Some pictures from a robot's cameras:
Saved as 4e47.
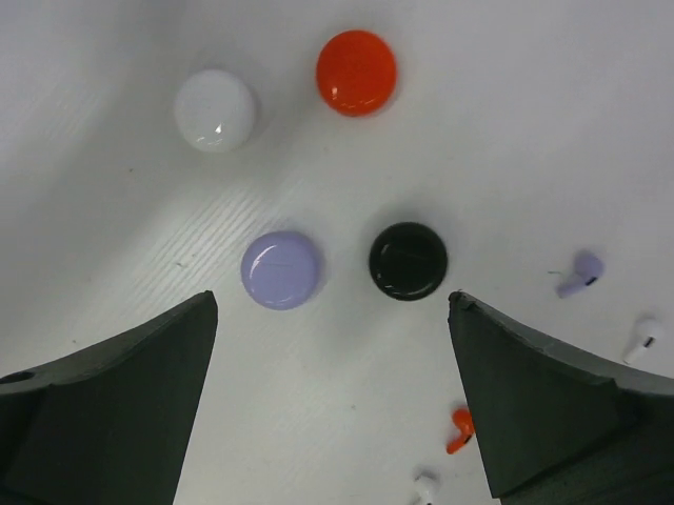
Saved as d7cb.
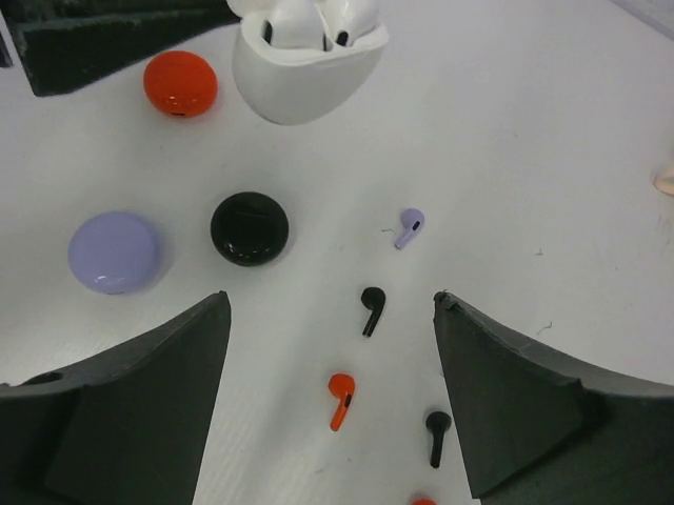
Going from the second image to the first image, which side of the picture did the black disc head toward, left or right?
right
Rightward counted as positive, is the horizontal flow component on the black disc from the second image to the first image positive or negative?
positive
